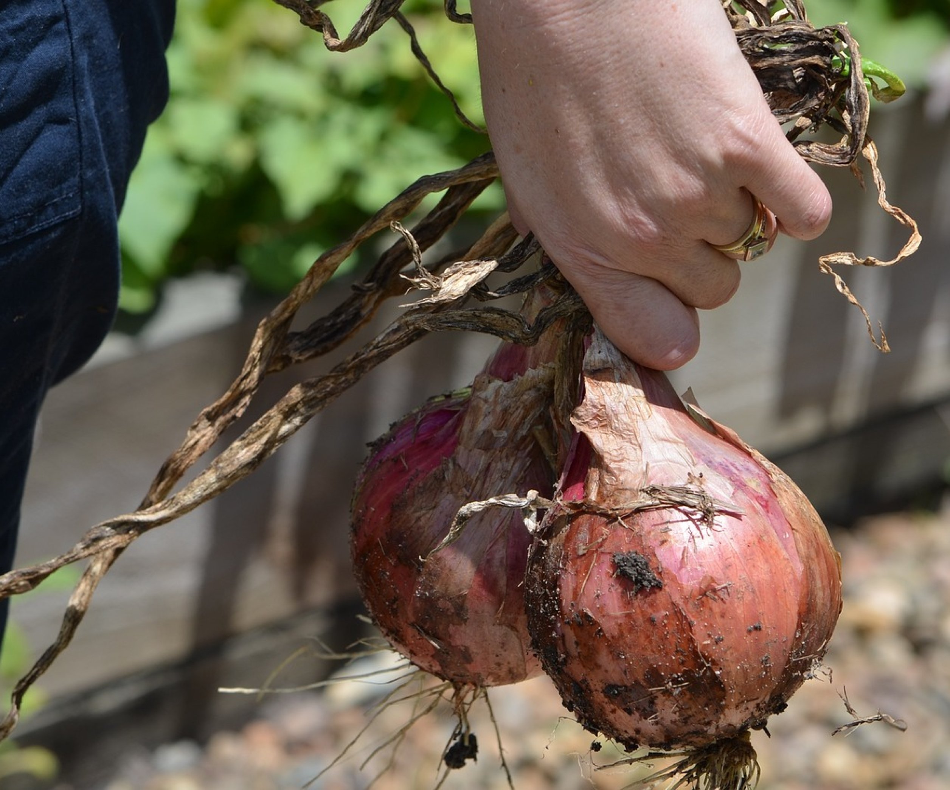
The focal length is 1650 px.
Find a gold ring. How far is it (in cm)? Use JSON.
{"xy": [753, 236], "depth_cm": 43.7}
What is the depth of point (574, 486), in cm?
47.3
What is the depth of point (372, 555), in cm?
50.7
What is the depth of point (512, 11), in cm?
41.2
